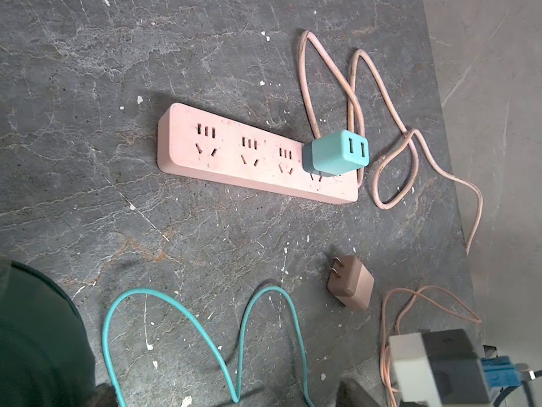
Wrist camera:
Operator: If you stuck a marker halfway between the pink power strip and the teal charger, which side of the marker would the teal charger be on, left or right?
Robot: right
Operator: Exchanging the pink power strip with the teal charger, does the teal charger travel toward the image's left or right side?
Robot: left
